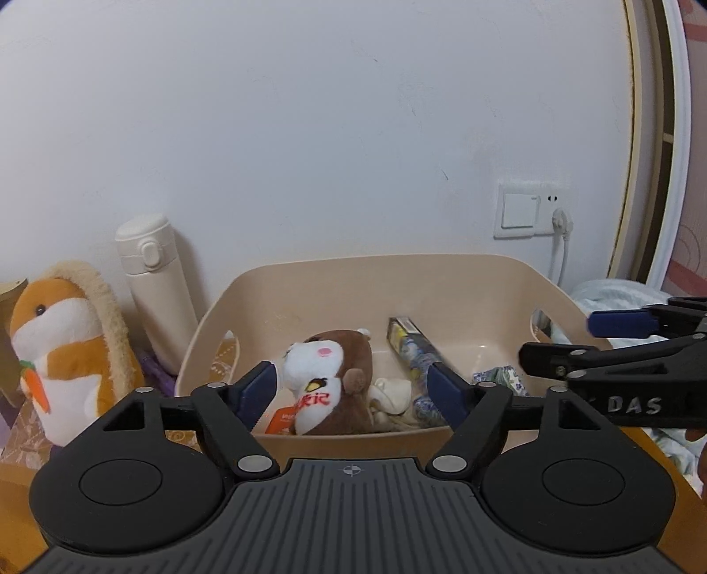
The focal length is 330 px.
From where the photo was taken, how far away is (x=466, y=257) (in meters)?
0.330

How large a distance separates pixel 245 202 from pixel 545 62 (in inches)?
18.98

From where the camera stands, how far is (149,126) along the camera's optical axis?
0.275 meters

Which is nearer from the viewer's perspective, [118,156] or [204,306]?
[118,156]

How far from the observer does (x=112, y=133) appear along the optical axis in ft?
0.860

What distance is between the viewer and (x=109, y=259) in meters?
0.323

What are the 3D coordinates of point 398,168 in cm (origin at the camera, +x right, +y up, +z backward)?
(5.5, 14.8, -38.0)

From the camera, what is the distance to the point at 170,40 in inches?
9.26

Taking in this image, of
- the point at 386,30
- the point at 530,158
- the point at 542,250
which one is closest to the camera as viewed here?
the point at 386,30

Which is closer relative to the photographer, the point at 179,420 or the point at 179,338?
the point at 179,420

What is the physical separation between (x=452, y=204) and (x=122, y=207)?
0.416 metres

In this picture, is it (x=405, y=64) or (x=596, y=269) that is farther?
(x=596, y=269)

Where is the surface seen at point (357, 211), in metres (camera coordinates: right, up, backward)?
(0.005, 0.094, -0.392)

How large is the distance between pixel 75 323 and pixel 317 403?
22.1 centimetres

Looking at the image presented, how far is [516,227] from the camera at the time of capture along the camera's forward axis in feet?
1.522

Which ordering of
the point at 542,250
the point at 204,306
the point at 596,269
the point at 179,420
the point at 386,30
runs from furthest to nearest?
the point at 596,269 → the point at 542,250 → the point at 204,306 → the point at 386,30 → the point at 179,420

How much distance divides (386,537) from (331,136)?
36.8 centimetres

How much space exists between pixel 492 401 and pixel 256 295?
273mm

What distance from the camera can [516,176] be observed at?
16.89 inches

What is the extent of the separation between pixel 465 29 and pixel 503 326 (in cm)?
37.9

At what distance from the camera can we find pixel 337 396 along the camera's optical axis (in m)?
0.206

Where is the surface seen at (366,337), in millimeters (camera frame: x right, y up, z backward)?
(10, -37, -252)

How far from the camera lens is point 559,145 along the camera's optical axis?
1.392 ft
